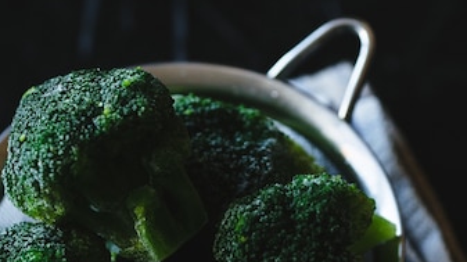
> Which of the two, the perforated metal bowl @ x=308, y=132 or the green broccoli @ x=106, y=161, is further from the camera?
A: the perforated metal bowl B: the green broccoli
A
> Tell me if the green broccoli @ x=106, y=161 would slide into a 3 cm opening without touching the sides.
A: No B: Yes
A
> Looking at the picture, what's the actual width of the colander's wire handle @ x=322, y=39?
A: 4 cm B: 8 cm
A
> Can you estimate how far the colander's wire handle @ x=322, y=39 is from the perforated metal bowl @ x=308, y=132?
A: 6 cm B: 4 cm
B
